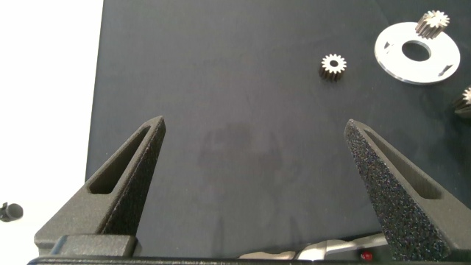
**How wide is the gear seen at 334,63 from the gripper's point of view? In cm, please. Tell me briefly.**
Maybe 4.1 cm.

